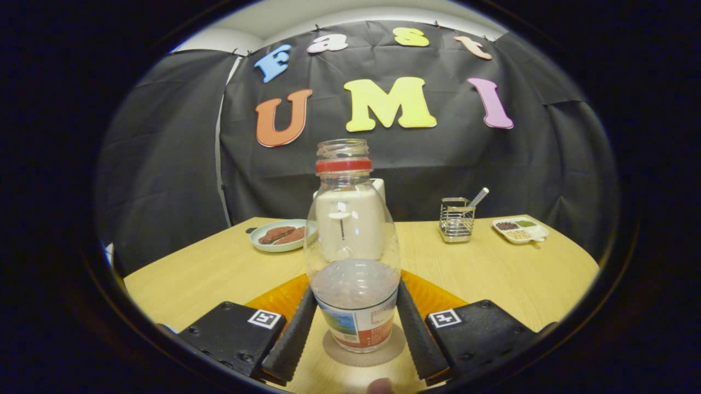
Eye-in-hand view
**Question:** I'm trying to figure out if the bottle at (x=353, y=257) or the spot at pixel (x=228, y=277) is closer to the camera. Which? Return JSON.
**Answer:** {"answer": "bottle at (x=353, y=257)"}

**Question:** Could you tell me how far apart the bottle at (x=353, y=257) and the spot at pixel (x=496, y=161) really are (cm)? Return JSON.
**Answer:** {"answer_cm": 71.5}

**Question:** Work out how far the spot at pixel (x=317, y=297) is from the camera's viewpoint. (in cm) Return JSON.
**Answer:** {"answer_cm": 10.1}

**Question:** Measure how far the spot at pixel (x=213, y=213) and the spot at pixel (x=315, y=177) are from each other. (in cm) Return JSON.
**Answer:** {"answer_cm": 64.1}

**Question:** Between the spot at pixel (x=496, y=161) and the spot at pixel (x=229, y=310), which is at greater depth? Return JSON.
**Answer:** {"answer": "spot at pixel (x=496, y=161)"}

